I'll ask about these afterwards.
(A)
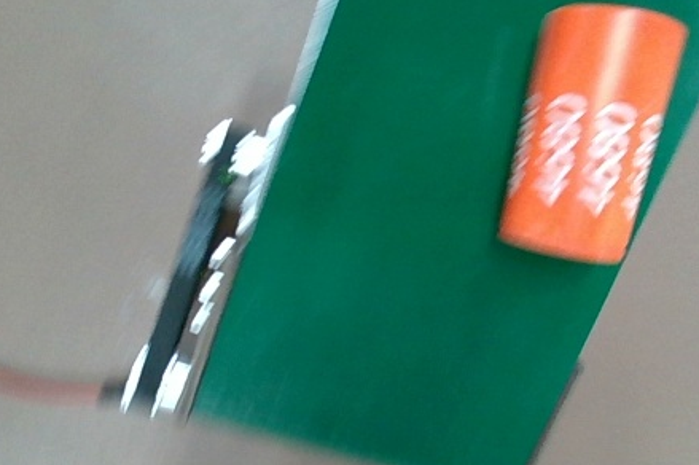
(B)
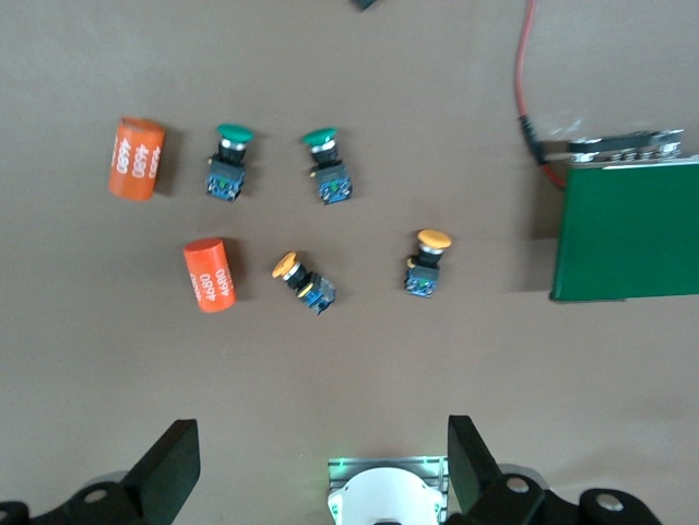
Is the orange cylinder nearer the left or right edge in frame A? Right
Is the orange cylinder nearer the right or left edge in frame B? Left
